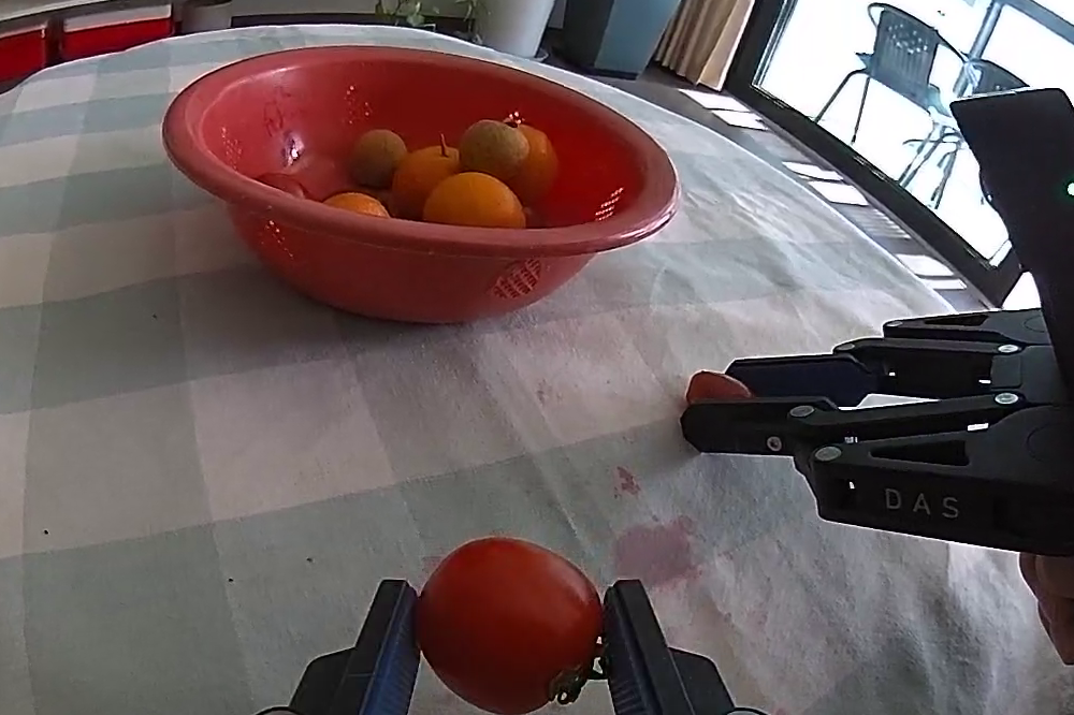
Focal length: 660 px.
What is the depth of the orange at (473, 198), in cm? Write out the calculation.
Actual size: about 3.4 cm
Endpoints: (428, 197), (519, 201)
Size in pixels = sqrt((519 - 428)^2 + (201 - 197)^2) = 91 px
Depth = focal length * actual size / size in pixels = 660 * 3.4 / 91 = 24.7 cm
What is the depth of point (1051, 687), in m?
0.176
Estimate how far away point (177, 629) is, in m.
0.138
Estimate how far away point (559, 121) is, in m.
0.288
